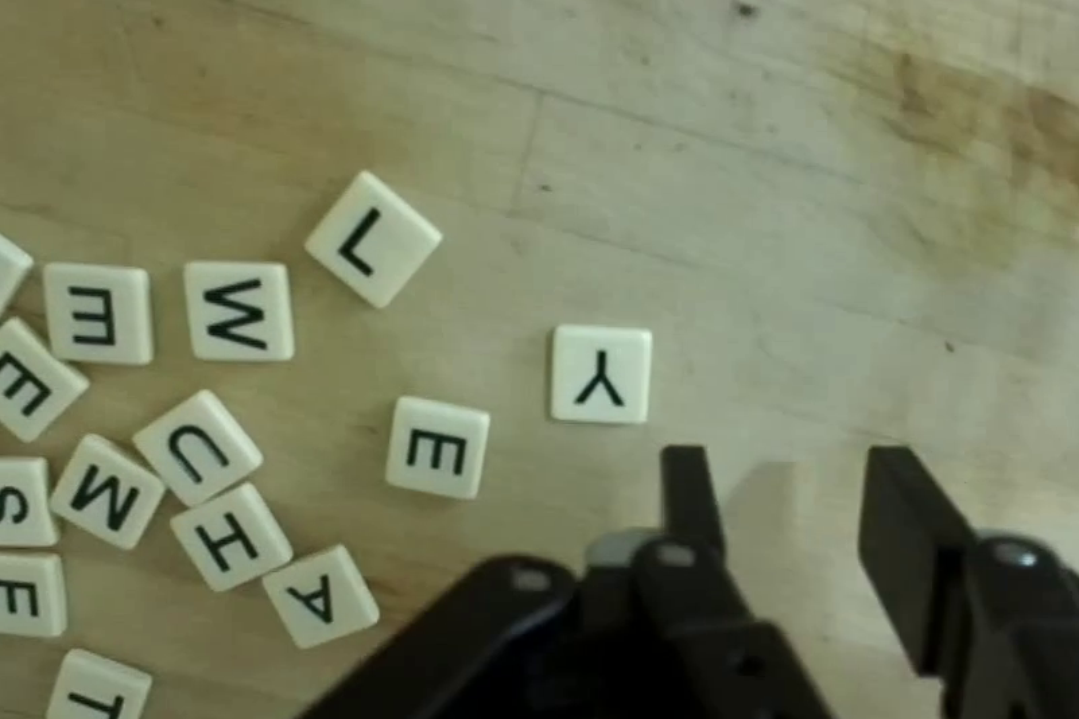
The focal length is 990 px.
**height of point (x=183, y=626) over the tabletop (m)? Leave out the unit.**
0.000

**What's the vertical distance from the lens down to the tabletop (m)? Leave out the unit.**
0.188

